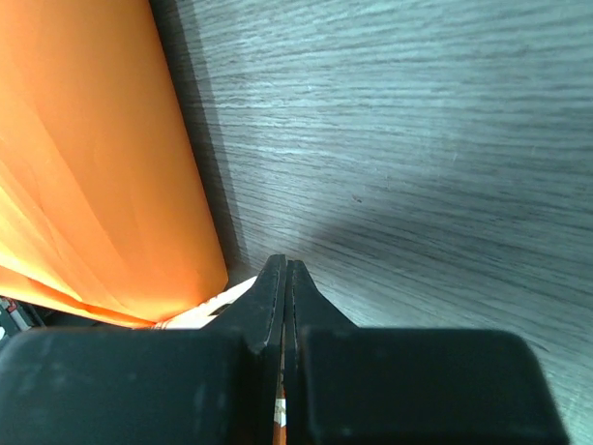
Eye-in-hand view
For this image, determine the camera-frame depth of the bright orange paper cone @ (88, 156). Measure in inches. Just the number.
5.7
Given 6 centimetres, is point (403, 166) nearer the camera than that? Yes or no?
No
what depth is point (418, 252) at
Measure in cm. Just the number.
11.5
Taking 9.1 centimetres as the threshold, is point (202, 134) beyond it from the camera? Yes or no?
Yes
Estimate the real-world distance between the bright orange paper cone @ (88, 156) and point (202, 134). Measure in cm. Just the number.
5.4
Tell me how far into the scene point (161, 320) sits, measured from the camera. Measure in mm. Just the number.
189
